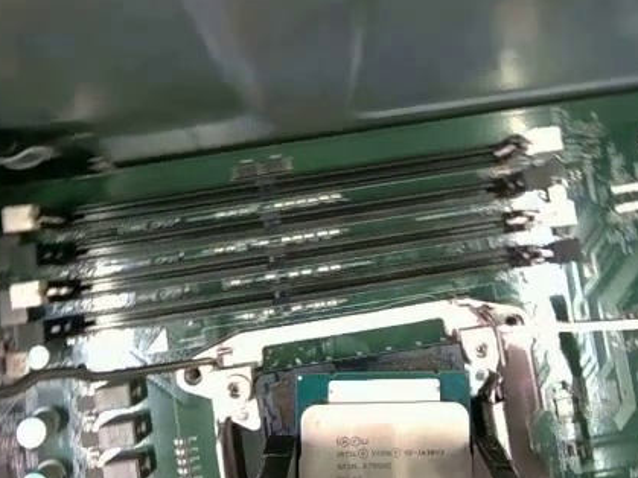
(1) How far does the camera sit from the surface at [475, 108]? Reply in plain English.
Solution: The depth is 17.6 cm.
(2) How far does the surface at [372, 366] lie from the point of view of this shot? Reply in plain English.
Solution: Maybe 17.4 cm.
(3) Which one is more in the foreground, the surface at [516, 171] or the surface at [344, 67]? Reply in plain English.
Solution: The surface at [344, 67] is nearer the lens.
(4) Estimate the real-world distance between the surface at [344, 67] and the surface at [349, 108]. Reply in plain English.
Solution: Looks like 3.3 cm.
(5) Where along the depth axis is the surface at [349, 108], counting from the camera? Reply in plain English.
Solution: That's 16.3 cm.
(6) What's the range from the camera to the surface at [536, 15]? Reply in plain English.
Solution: Somewhere near 11.3 cm.
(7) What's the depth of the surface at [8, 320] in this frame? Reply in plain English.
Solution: 17.4 cm from the camera.
